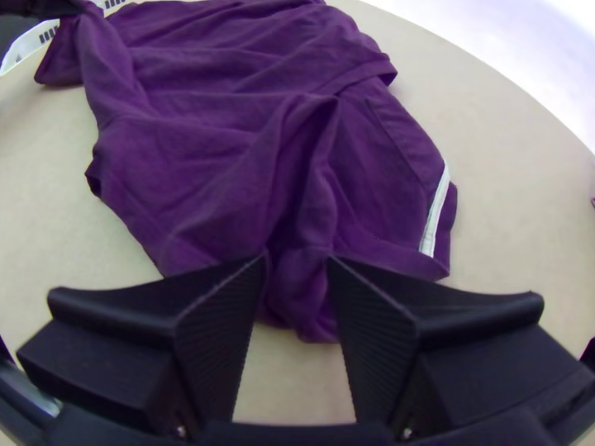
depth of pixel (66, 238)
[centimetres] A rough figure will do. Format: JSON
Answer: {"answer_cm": 15}
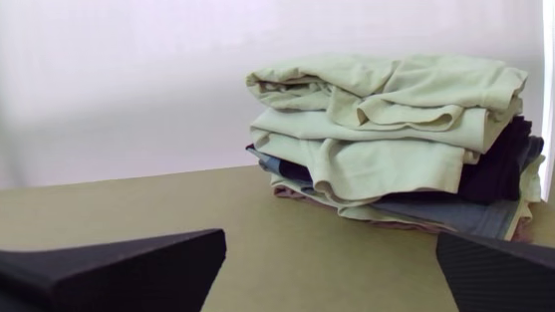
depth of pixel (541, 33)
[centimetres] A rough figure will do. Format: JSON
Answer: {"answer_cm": 50}
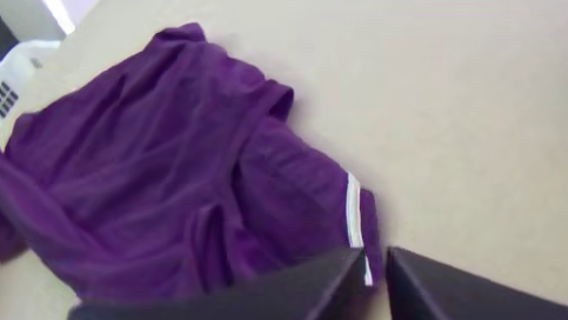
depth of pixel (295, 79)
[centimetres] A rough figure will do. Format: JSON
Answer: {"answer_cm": 37}
